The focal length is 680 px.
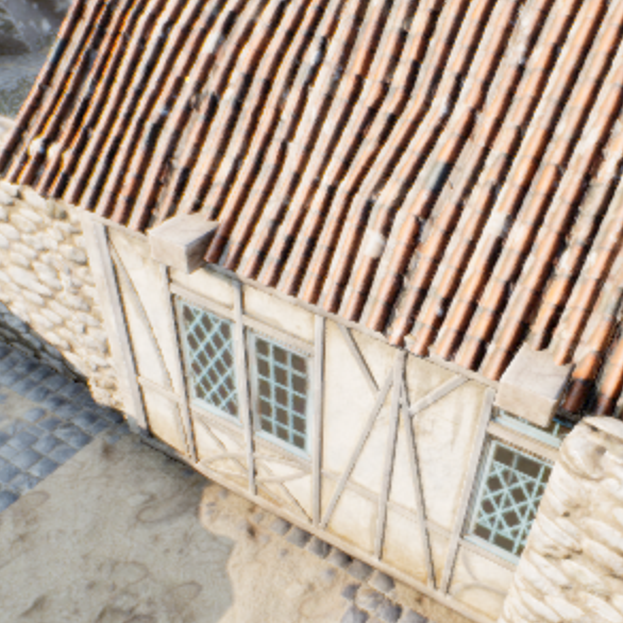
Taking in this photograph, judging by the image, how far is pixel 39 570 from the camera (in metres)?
6.71

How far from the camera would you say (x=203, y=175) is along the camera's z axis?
5789 mm

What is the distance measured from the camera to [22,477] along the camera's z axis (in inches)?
300

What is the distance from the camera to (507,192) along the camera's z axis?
15.5ft

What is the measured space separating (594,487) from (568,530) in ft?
1.57

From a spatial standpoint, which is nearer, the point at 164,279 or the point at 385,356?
the point at 385,356

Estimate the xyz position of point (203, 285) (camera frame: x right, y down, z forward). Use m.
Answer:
(-0.86, -0.19, 5.94)

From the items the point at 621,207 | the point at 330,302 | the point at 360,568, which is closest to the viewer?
the point at 621,207

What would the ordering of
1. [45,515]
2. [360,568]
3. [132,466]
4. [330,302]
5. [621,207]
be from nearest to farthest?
1. [621,207]
2. [330,302]
3. [360,568]
4. [45,515]
5. [132,466]

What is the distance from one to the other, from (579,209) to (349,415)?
8.13 feet

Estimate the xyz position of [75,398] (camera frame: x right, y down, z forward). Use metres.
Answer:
(-2.73, 1.08, 8.58)

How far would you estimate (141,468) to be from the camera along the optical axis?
25.2ft

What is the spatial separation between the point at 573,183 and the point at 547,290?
75 centimetres

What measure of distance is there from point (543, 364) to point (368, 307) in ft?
4.40

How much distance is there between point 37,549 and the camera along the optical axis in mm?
6897

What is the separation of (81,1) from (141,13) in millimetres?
649

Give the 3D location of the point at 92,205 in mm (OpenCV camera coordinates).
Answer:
(-1777, -860, 6154)

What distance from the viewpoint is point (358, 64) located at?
5.42 m

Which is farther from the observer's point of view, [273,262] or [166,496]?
[166,496]

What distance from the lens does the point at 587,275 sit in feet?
14.4

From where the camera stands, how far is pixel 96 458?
7822mm

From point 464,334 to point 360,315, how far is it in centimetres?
79

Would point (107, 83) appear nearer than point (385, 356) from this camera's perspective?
No
